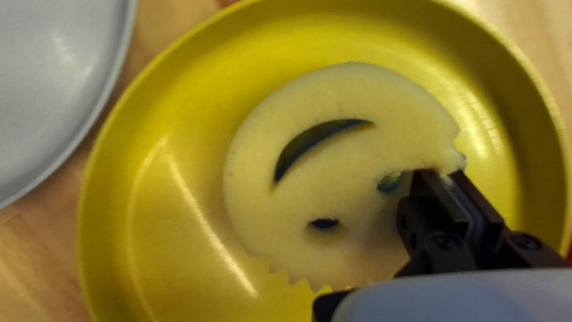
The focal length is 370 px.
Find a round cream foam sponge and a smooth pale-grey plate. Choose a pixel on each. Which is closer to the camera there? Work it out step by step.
Round cream foam sponge: pixel (342, 155), depth ≈ 14.5 cm
Smooth pale-grey plate: pixel (11, 92), depth ≈ 17.6 cm
Compare the depths: 14.5 < 17.6
Closer: round cream foam sponge
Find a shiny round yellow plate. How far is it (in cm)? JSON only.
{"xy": [153, 289], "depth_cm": 20.9}
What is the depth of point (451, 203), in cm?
12.3
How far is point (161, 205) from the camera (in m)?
0.196
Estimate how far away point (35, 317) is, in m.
0.211
